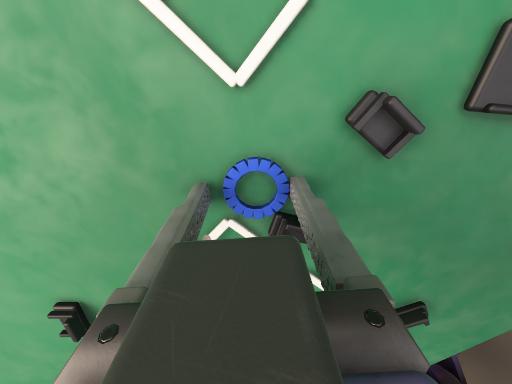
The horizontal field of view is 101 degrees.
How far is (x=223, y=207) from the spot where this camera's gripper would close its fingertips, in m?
0.03

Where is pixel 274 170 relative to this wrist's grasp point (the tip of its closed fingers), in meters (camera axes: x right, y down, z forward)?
(0.019, -0.014, -0.013)

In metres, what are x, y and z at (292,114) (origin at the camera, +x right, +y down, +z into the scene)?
(0.025, -0.053, 0.144)

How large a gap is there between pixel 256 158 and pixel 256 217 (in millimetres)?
50

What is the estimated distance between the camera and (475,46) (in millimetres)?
128

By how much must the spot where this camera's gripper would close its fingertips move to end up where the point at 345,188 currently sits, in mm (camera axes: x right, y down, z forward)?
(77, 0, 1)

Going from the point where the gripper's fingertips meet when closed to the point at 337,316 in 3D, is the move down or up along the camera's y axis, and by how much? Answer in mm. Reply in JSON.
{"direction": "down", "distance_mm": 34}

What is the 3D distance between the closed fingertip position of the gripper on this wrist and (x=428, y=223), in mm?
162

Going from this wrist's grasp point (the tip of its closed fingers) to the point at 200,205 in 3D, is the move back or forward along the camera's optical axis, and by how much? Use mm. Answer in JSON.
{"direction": "back", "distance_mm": 30}

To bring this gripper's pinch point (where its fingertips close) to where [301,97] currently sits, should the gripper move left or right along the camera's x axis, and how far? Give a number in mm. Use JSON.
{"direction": "right", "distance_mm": 35}

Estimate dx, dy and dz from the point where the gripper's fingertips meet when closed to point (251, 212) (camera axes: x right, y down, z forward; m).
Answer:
(0.001, 0.019, 0.003)

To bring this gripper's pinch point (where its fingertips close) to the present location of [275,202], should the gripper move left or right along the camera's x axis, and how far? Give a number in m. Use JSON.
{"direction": "right", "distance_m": 0.021}

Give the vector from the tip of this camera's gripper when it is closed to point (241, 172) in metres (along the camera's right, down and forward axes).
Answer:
(-0.006, -0.012, -0.013)

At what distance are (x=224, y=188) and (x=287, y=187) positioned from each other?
0.05 meters

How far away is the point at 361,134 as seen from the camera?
0.475 ft

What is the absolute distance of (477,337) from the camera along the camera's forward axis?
26.7 centimetres

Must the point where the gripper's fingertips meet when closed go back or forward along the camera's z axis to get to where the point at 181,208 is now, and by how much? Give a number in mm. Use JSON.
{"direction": "back", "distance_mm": 40}

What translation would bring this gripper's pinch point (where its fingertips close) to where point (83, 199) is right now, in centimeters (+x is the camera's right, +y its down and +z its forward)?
(-13.5, 0.8, 0.2)

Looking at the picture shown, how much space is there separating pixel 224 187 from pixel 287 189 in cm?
4.9

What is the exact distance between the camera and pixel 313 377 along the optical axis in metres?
0.03
